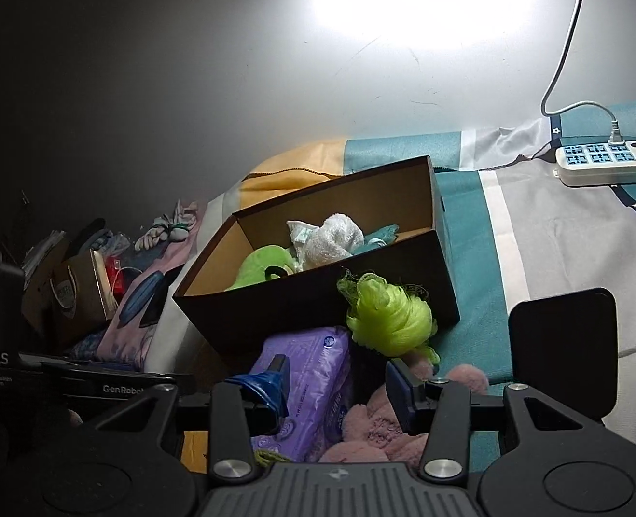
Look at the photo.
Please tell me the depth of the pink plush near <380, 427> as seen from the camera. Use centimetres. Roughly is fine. roughly 25 centimetres
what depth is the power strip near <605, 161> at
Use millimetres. roughly 389 millimetres
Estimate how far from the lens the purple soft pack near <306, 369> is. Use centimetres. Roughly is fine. roughly 29 centimetres
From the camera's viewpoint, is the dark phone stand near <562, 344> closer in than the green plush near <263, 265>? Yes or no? yes
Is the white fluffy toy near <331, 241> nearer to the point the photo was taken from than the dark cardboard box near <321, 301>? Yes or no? no
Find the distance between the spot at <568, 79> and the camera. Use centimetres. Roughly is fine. roughly 49 centimetres
